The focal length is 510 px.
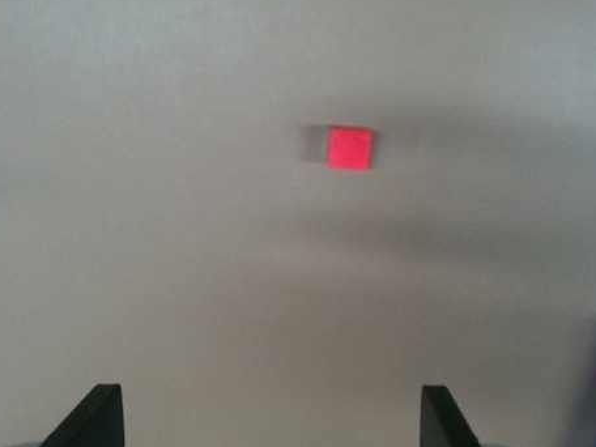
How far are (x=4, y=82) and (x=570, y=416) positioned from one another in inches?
26.75

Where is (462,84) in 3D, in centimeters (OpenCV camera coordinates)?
(15.1, -12.8, 46.4)

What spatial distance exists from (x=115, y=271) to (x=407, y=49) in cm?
36.0

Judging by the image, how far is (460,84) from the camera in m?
0.464

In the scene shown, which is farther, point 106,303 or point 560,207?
point 106,303

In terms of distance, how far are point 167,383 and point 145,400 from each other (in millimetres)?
36

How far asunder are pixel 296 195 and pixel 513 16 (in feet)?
0.831

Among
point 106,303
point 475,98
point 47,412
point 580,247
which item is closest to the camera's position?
point 475,98

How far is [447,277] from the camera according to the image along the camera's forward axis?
0.515 m

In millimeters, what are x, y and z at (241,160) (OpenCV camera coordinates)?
(-55, -61, 489)

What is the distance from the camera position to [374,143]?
48.1 cm

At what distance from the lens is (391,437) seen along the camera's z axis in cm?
57.1

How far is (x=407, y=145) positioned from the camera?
481 millimetres

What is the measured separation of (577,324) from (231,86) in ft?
1.404

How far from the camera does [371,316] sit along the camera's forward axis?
530 millimetres

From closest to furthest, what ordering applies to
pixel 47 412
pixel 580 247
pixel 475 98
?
pixel 475 98 < pixel 580 247 < pixel 47 412

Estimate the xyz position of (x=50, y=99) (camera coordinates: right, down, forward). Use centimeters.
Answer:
(-23.3, -11.6, 47.7)

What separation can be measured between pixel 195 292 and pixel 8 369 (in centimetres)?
23.6

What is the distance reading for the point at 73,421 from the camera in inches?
4.94

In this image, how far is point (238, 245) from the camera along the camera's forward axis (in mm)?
513

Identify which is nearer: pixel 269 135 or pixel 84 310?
pixel 269 135

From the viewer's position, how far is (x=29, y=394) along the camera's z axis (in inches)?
22.48

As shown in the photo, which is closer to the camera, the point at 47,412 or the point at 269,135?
the point at 269,135
